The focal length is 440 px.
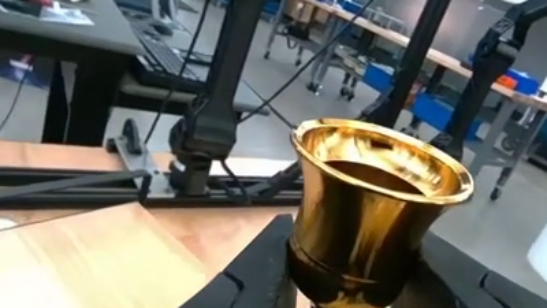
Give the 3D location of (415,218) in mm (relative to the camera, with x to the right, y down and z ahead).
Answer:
(23, 11, 72)

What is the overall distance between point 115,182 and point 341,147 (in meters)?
0.63

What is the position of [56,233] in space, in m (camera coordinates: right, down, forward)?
(-0.160, 0.059, 0.336)

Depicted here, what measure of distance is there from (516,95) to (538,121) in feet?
1.89

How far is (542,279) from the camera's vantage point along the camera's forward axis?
101.19 inches

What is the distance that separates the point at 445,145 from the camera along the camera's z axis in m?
0.99

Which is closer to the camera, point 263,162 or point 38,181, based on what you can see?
point 38,181

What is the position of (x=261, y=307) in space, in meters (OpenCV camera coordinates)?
(-0.002, 0.022, 0.063)

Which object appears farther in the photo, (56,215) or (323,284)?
(56,215)

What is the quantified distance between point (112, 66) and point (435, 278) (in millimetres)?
867

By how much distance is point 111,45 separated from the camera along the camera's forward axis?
82.9 centimetres

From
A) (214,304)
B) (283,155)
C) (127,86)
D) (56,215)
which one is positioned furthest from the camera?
(283,155)

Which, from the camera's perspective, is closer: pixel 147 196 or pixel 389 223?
pixel 389 223

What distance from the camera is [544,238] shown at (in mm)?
2615

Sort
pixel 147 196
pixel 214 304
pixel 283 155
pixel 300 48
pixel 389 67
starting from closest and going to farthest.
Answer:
pixel 214 304, pixel 147 196, pixel 283 155, pixel 389 67, pixel 300 48

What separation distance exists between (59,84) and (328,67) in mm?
4339

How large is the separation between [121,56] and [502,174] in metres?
3.39

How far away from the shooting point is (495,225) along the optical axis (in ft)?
10.16

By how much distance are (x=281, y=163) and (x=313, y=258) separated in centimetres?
89.6

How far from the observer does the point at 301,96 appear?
15.244ft

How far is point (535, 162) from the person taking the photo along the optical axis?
14.932 ft

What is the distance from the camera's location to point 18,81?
277.4 centimetres

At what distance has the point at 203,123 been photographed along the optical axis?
0.64m
